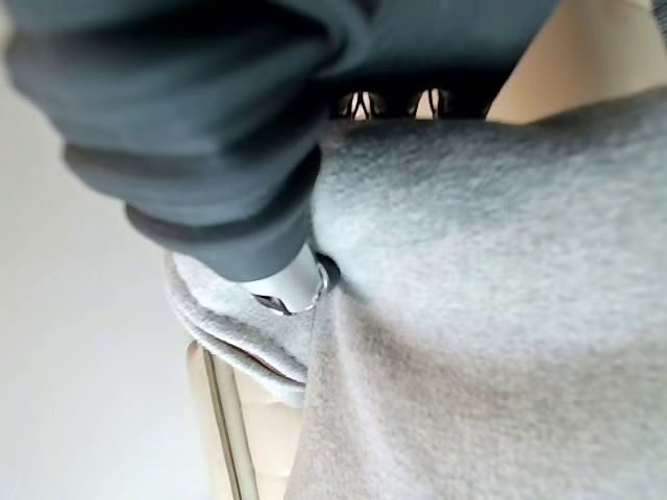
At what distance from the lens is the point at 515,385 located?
9.6cm

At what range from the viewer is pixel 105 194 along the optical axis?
0.201 ft

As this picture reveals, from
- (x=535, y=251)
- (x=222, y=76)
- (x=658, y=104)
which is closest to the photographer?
(x=222, y=76)

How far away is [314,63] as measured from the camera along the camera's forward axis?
0.06 meters

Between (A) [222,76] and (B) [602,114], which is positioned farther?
(B) [602,114]

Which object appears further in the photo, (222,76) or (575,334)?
(575,334)

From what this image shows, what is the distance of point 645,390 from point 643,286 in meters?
0.03

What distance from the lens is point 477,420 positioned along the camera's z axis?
0.319 feet

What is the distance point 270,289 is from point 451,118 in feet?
0.22

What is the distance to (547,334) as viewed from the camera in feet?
0.30

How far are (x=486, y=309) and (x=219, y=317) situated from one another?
0.274ft

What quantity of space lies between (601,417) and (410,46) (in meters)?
0.11

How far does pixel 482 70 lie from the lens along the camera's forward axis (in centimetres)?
7.4

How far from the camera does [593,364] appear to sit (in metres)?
0.09

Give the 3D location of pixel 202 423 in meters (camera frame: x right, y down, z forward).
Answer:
(-0.291, 0.389, 0.818)

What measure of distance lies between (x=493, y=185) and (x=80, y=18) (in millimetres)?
81

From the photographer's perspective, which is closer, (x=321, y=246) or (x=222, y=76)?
(x=222, y=76)

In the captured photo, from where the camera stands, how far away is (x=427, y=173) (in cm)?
8.2

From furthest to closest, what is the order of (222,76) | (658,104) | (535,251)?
1. (535,251)
2. (658,104)
3. (222,76)

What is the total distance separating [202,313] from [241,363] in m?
0.03

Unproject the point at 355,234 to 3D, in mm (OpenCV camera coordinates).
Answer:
(11, -9, 95)

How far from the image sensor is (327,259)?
10.3cm

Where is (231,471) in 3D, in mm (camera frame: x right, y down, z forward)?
(-218, 508, 819)
